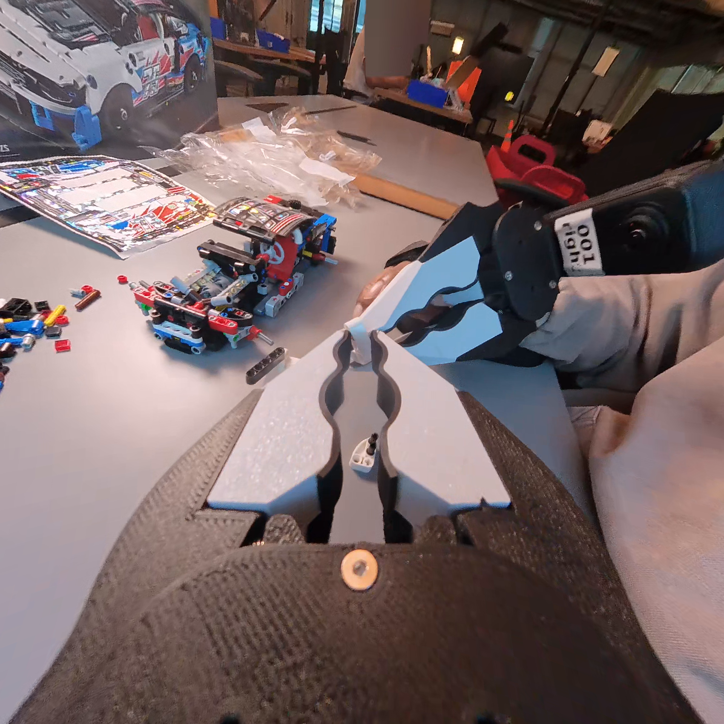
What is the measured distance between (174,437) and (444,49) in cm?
619.4

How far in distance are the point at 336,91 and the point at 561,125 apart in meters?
3.022

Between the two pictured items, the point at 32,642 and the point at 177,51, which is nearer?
the point at 32,642

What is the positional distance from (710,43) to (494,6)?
9.408ft

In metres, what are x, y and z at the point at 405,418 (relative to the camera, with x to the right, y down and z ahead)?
(0.012, 0.016, 0.086)

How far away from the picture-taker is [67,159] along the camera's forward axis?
38.2 cm

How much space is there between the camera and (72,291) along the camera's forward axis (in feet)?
0.835

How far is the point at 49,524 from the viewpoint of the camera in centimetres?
15.0

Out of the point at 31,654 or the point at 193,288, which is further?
the point at 193,288

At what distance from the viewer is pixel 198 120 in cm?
54.5

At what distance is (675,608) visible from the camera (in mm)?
156

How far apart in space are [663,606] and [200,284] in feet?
1.200

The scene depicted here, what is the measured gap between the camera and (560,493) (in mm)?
67

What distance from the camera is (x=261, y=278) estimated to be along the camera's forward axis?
277 mm

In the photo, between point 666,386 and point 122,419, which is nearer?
point 122,419

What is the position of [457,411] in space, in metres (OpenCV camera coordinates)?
(0.028, 0.014, 0.088)

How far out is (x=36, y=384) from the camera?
0.646 feet

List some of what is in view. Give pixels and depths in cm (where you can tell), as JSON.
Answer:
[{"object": "white beam", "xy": [360, 346], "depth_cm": 16.1}, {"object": "black beam", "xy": [266, 364], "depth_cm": 22.2}, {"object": "black pin", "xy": [373, 443]}, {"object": "partly built car", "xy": [235, 282], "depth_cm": 26.1}, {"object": "sticker sheet", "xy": [98, 195], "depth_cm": 34.4}]
